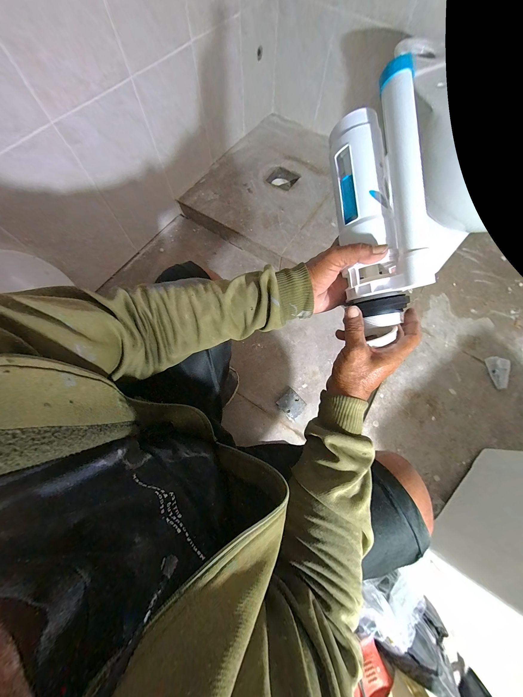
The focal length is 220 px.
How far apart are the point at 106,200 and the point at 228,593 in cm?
93.9

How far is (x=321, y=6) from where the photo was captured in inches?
32.10

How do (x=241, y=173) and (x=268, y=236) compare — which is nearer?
(x=268, y=236)

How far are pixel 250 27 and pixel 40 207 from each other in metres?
1.000

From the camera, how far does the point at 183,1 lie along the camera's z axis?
0.598 metres

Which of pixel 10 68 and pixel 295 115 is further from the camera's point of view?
pixel 295 115

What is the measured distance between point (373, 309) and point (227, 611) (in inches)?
12.98

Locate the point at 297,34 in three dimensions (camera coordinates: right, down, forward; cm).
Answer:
(15.6, -135.5, 96.1)

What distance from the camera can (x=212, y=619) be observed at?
0.467ft

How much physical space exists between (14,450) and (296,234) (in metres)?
0.909

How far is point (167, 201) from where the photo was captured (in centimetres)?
87.8

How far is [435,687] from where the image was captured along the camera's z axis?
1.365ft

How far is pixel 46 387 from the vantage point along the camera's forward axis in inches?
6.19

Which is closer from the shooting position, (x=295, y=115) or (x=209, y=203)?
(x=209, y=203)

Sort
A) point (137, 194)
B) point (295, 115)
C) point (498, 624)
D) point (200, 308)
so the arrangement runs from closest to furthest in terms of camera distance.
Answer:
point (200, 308), point (498, 624), point (137, 194), point (295, 115)

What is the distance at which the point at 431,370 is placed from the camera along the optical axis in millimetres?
702

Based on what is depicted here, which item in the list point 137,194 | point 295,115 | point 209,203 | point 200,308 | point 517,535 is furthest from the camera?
point 295,115

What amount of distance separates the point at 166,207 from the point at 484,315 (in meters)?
1.251

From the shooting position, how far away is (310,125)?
106.7 cm

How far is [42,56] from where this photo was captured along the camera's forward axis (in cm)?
45.1

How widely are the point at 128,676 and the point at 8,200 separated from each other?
83.0 cm

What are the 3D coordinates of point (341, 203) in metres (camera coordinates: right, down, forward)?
(0.116, -0.209, 0.320)

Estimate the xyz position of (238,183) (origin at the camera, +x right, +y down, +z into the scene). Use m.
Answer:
(-0.096, -0.703, 0.947)
